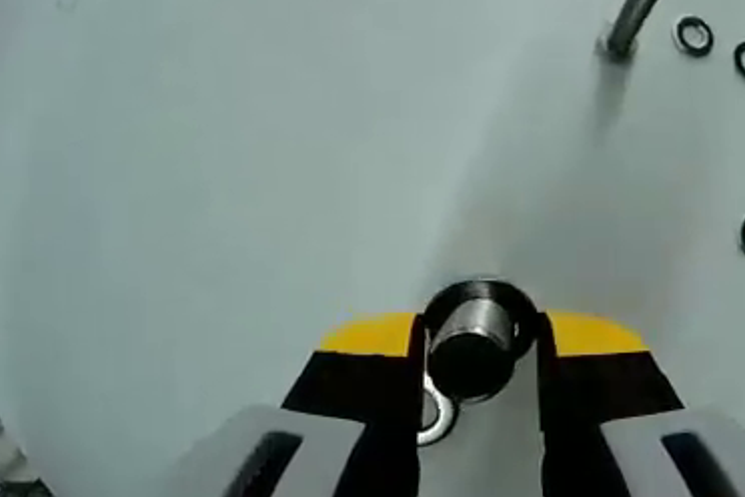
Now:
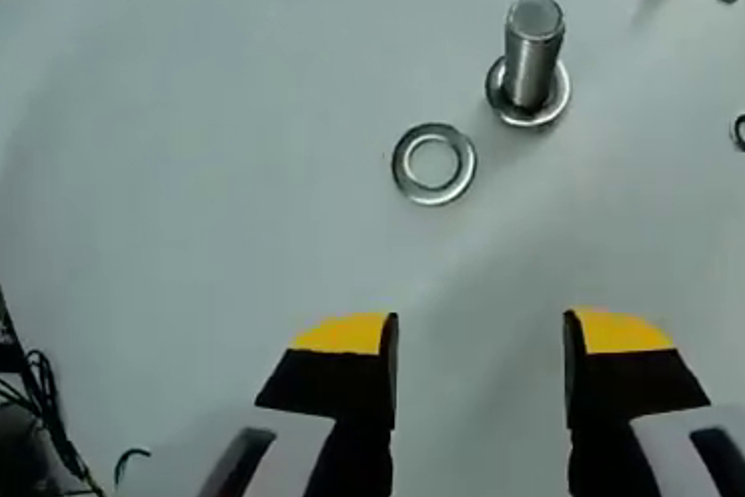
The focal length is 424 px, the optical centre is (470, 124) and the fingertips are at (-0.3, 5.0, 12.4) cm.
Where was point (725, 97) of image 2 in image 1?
[730, 188]
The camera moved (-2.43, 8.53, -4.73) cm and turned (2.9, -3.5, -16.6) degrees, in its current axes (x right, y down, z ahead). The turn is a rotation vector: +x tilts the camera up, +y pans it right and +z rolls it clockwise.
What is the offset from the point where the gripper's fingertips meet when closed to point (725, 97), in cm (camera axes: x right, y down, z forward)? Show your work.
In image 1: (730, 188)
Lens distortion: too large to triangulate
Estimated depth ≈ 18.7 cm
Right of the camera ≈ 13.0 cm
Down from the camera ≈ -1.4 cm
From the fingertips = (right, down, depth) - fingertips = (13.0, -1.4, 18.7) - (-0.3, 5.0, 12.4) = (13.3, -6.4, 6.3) cm
Would the fingertips close on that exact spot? no
